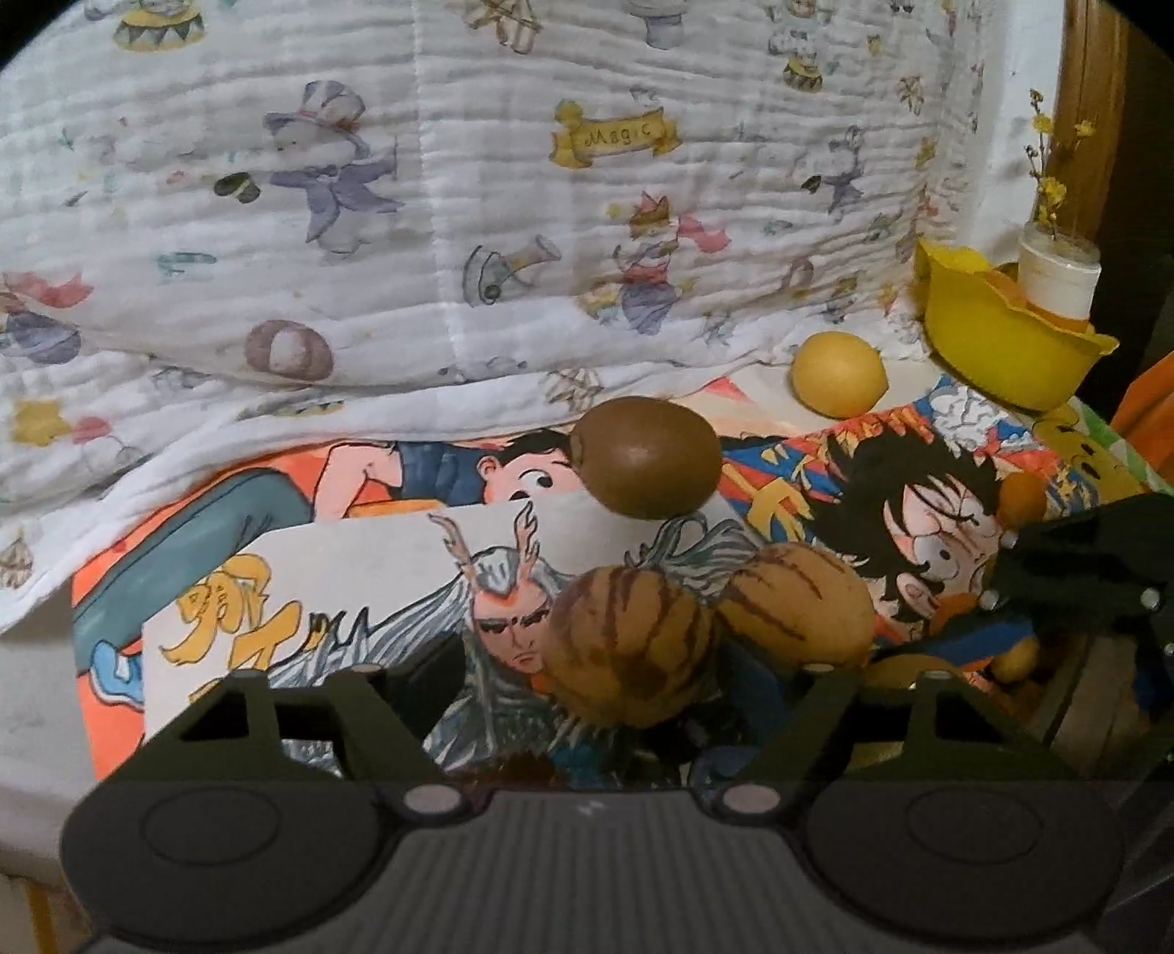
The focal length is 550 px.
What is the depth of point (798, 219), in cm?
29.3
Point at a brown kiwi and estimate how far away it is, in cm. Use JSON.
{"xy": [646, 454], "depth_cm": 21.3}
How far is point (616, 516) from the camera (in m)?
0.236
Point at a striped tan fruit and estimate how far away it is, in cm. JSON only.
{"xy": [632, 650], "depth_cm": 13.9}
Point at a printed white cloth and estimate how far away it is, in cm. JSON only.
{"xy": [441, 183], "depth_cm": 18.2}
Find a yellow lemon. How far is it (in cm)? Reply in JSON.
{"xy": [837, 373], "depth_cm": 29.9}
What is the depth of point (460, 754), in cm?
15.0
